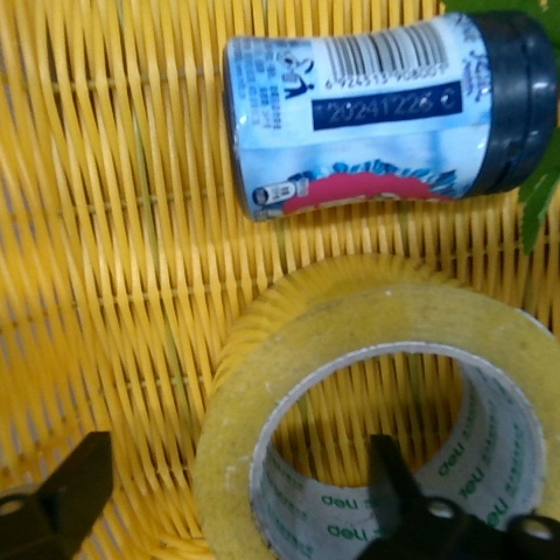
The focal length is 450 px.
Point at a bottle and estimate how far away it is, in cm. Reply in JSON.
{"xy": [389, 110], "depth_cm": 10.3}
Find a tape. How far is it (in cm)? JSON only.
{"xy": [394, 385], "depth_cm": 17.3}
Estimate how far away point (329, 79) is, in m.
0.103
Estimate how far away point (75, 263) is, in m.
0.157
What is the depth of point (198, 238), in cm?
15.5
